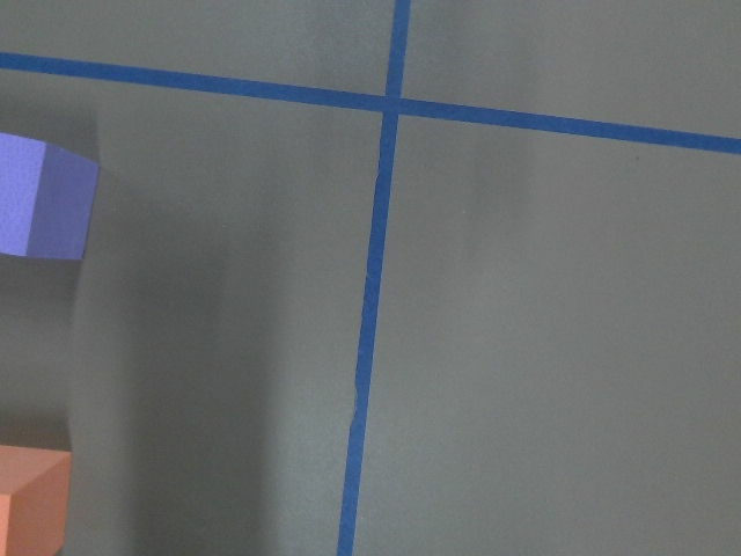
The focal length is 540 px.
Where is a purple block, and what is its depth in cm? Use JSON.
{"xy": [48, 182], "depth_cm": 28.3}
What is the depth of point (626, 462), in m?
0.356
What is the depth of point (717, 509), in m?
0.360
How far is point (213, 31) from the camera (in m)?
0.338
